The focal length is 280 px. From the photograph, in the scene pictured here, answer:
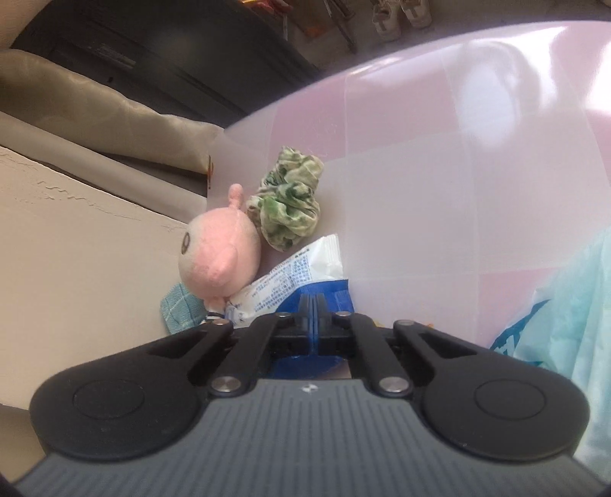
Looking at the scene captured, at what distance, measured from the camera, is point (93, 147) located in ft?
0.81

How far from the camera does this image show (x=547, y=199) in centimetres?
12.4

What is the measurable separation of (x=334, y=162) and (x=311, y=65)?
0.58 meters

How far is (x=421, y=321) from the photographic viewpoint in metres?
0.16

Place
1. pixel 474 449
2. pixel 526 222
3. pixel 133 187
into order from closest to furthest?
pixel 474 449
pixel 526 222
pixel 133 187

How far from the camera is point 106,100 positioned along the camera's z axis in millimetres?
230

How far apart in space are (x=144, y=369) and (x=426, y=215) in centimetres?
17.1

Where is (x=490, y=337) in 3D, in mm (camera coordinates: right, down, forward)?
(100, 57, 129)

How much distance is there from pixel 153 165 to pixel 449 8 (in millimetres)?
1076

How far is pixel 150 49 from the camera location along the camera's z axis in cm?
32.4

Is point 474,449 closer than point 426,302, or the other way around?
point 474,449

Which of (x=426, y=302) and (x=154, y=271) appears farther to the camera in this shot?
(x=154, y=271)

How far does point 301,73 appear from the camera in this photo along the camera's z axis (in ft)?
2.06

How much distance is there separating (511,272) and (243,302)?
18.6 centimetres

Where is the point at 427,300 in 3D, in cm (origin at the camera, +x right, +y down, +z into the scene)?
(7.0, 3.9, 16.0)

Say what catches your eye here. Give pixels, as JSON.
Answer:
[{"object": "blue-and-white packet", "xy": [302, 275]}]

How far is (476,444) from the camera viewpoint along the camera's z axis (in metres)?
0.04

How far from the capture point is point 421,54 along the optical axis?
20.5cm
